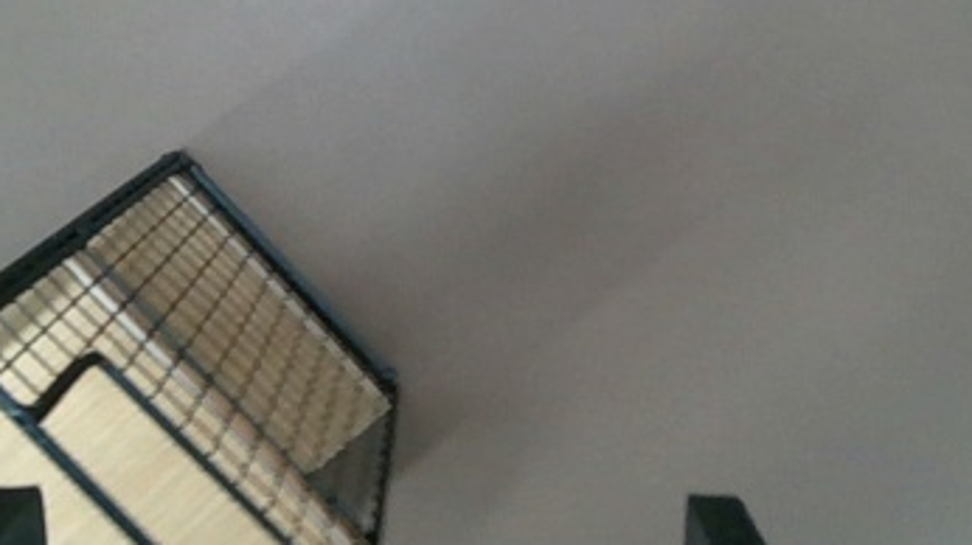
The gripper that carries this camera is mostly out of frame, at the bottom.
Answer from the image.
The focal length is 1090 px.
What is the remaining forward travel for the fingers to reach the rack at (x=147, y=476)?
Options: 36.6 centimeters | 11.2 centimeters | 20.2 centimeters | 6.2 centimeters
20.2 centimeters

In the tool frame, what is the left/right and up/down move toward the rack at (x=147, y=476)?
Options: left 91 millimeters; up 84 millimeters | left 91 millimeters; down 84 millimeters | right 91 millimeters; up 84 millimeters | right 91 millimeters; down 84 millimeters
left 91 millimeters; down 84 millimeters

